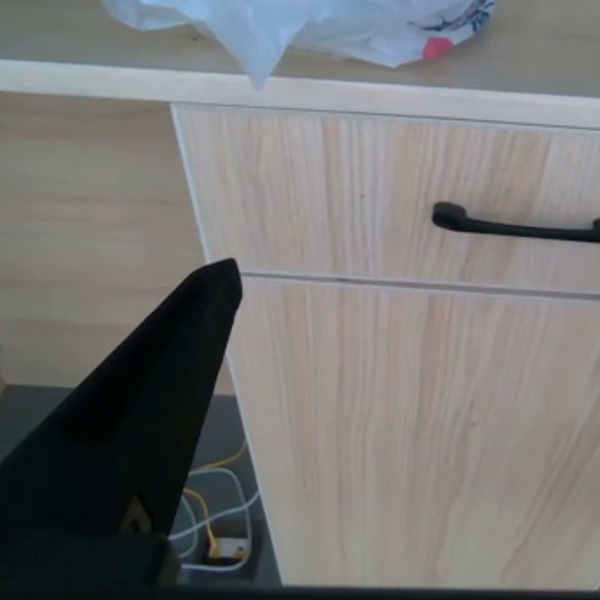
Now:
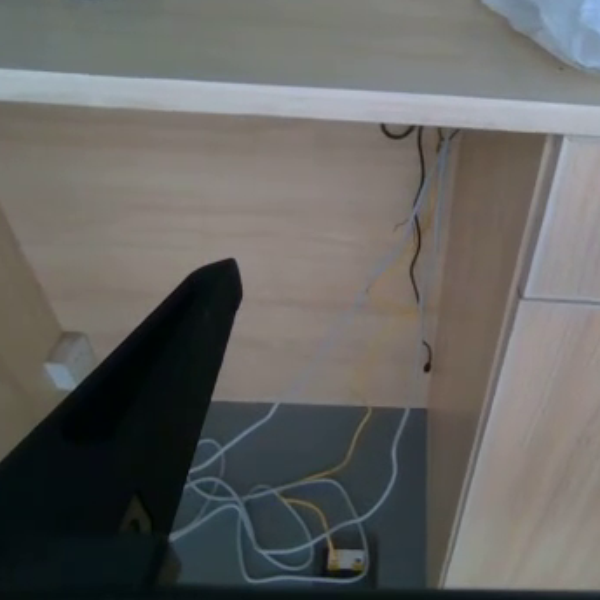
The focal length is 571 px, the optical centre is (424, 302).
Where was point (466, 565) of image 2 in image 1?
[291, 550]
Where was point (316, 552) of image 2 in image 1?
[199, 539]
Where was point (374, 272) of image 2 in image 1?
hidden
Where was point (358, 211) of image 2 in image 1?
hidden
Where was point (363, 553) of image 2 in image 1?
[246, 542]
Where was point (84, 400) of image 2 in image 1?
on the gripper
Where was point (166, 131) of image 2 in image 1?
[22, 117]
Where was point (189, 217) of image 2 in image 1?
[61, 203]
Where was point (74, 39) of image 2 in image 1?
out of view
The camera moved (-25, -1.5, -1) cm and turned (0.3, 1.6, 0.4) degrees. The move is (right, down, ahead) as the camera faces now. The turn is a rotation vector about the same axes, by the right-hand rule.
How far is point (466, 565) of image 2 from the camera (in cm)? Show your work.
Same point in image 1: (291, 550)
Lens distortion: small
With the camera's turn undone = (291, 550) rotated by (-0.3, -1.6, -0.4) degrees = (276, 556)
Parallax in x = 276 − 466 = -190 px
Pixels from centre = 276 − 424 = -148 px
Depth = (focal length × move right − pixels from centre × move ahead) ÷ parallax = (571 × (-25) − (-148) × (-1)) ÷ (-190) = (-14275 − 148) ÷ (-190) = -14423 ÷ (-190) = 75.9 cm
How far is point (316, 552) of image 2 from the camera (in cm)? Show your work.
Same point in image 1: (199, 539)
Lens distortion: small
With the camera's turn undone = (199, 539) rotated by (-0.3, -1.6, -0.4) degrees = (182, 547)
Parallax in x = 182 − 316 = -134 px
Pixels from centre = 182 − 424 = -242 px
Depth = (focal length × move right − pixels from centre × move ahead) ÷ parallax = (571 × (-25) − (-242) × (-1)) ÷ (-134) = (-14275 − 242) ÷ (-134) = -14517 ÷ (-134) = 108.3 cm
